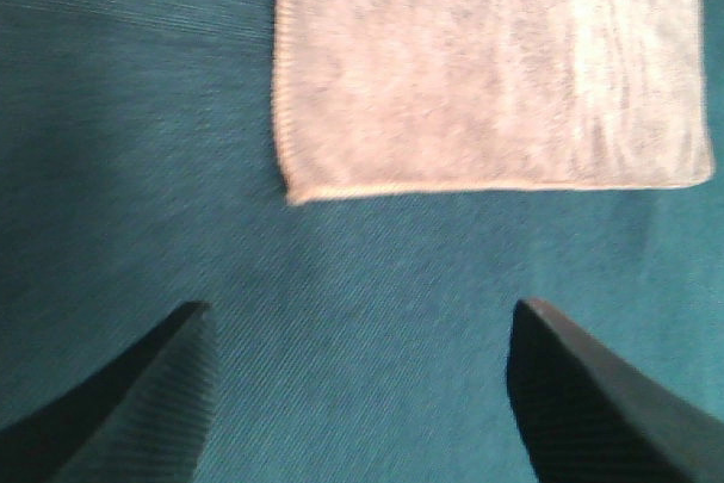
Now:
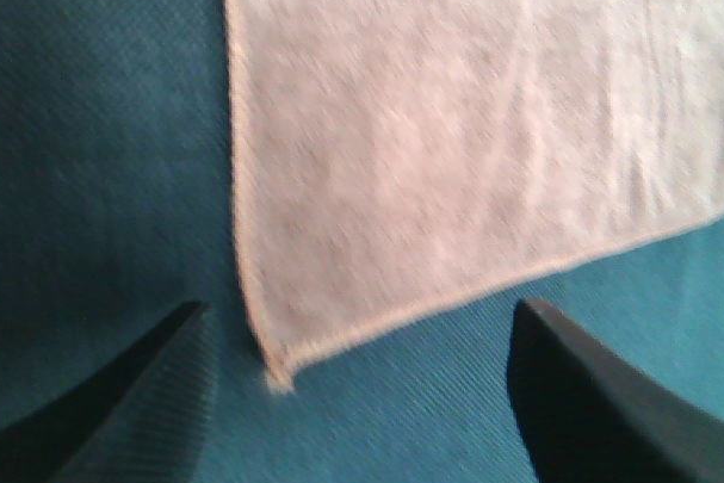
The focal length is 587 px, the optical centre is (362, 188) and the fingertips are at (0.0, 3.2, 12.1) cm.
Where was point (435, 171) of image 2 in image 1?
[423, 90]
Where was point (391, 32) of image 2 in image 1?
out of view
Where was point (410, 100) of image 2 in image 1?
[405, 35]
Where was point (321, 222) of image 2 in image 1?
[335, 105]
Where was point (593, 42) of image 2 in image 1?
[560, 20]
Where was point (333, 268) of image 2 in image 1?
[343, 140]
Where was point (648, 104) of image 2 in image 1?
[611, 78]
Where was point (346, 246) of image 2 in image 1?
[353, 127]
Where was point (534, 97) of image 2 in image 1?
[507, 52]
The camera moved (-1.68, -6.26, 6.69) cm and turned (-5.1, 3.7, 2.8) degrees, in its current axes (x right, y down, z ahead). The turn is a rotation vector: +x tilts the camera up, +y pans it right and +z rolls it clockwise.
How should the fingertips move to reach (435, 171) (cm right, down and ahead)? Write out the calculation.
In image 1: (423, 90)
Lens distortion: small
Corrected for the turn = (423, 90) rotated by (5.1, -3.7, -2.8) degrees = (379, 34)
Shift in y = 34 - 171 = -137 px
Pixels from centre = 34 - 188 = -154 px
Depth = (focal length * move down - pixels from centre * move ahead) / shift = (587 * (-6.26) - (-154) * 6.69) / (-137) = (-3674.62 - (-1030.26)) / (-137) = -2644.36 / (-137) = 19.3 cm
Right of the camera = (x - centre x) * depth / focal length = (435 - 362) * 19.3 / 587 = 2.4 cm
Down from the camera = (y - centre y) * depth / focal length = (171 - 188) * 19.3 / 587 = -0.6 cm
Offset = (right, down, depth) - fingertips = (2.4, -0.6, 19.3) - (0.0, 3.2, 12.1) = (2.4, -3.8, 7.2) cm
Between the fingers? no
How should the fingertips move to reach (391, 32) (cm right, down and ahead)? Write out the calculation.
In image 1: out of view, so can't triangulate
Depth: about 17.9 cm
Right of the camera = (x - centre x) * depth / focal length = (391 - 362) * 17.9 / 587 = 0.9 cm
Down from the camera = (y - centre y) * depth / focal length = (32 - 188) * 17.9 / 587 = -4.8 cm
Offset = (right, down, depth) - fingertips = (0.9, -4.8, 17.9) - (0.0, 3.2, 12.1) = (0.9, -8.0, 5.8) cm
Between the fingers? no
